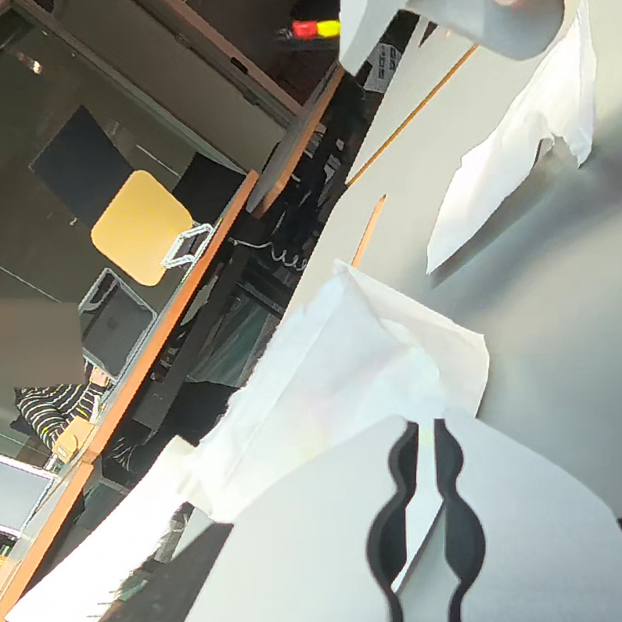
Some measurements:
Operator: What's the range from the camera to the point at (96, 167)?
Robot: About 88.9 in.
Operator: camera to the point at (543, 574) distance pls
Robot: About 2.9 in.
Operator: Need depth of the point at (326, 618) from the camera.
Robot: About 2.9 in.
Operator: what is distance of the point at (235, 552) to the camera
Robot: About 3.5 in.
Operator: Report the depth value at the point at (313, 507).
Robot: About 3.8 in.
